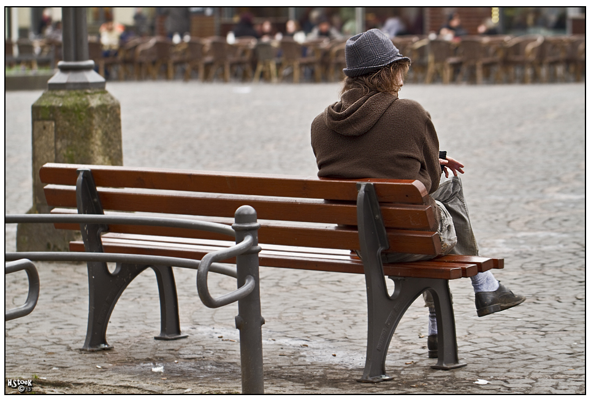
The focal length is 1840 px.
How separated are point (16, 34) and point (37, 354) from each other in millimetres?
51695

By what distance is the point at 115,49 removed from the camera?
5153cm

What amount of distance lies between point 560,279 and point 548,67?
31.4 m

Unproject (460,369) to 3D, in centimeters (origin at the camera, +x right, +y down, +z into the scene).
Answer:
(69, 70, 769)

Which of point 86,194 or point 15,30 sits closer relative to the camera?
point 86,194

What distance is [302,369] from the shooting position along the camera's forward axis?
310 inches

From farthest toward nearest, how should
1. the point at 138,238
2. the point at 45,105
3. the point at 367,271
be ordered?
the point at 45,105 > the point at 138,238 > the point at 367,271

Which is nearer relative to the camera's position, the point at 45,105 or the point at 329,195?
the point at 329,195

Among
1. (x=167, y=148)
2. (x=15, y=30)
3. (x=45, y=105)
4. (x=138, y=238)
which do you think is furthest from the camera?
(x=15, y=30)

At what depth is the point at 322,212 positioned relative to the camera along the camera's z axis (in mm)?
7430

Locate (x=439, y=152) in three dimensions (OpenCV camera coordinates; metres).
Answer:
(0.60, -0.20, 7.71)

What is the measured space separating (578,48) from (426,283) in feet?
106

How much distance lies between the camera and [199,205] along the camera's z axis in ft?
26.5

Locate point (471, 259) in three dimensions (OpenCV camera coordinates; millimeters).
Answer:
(708, 241, 7426)

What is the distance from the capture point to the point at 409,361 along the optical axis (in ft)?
26.3

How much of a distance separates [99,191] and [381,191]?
197 centimetres

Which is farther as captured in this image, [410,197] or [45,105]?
[45,105]

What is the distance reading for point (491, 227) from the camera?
532 inches

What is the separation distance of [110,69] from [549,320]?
42.0 metres

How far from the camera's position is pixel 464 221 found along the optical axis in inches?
307

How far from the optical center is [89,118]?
1220 centimetres

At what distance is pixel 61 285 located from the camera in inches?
442

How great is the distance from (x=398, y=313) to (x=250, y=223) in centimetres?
148
